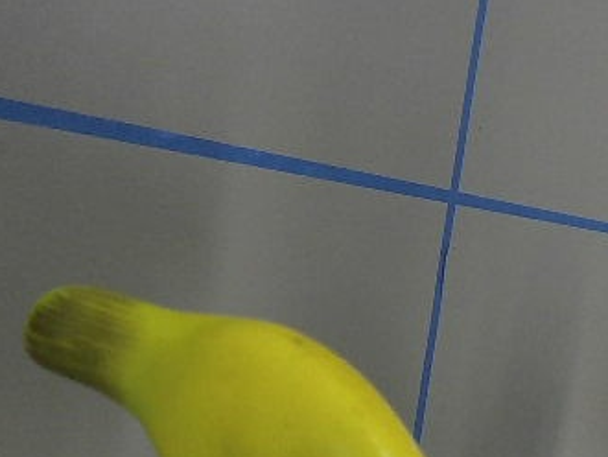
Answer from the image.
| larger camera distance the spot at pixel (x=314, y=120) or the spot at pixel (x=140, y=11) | The spot at pixel (x=314, y=120). |
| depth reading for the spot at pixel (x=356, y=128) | 22.6 inches. |
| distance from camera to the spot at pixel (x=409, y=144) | 24.2 inches. |
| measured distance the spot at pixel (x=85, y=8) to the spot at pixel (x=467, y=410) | 17.7 inches. |
